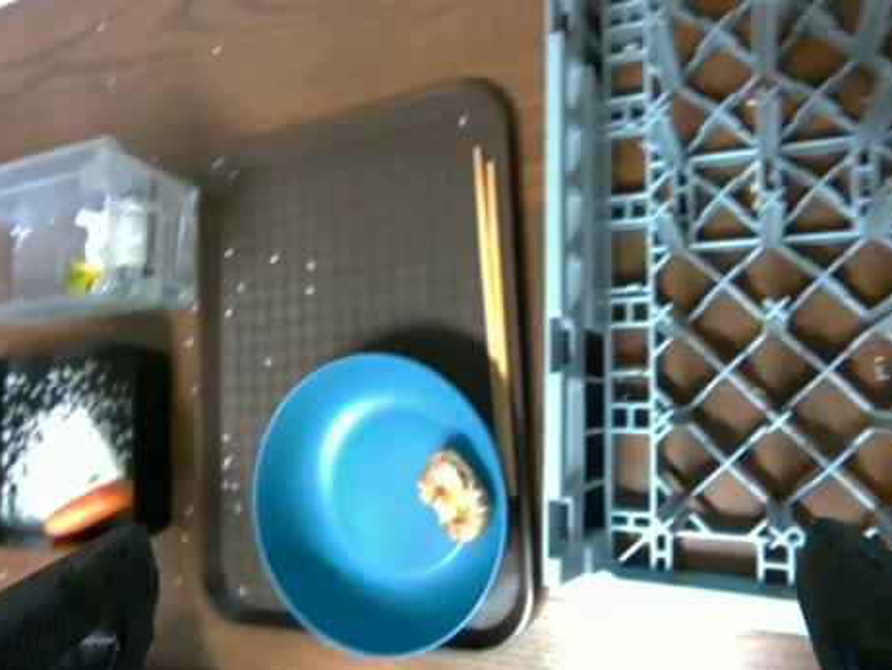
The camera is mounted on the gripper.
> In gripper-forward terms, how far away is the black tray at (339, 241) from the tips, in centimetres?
42.7 centimetres
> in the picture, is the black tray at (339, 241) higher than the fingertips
yes
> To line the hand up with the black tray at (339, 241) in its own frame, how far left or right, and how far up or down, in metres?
left by 0.119 metres and down by 0.064 metres
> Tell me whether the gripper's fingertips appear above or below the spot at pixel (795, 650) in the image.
above
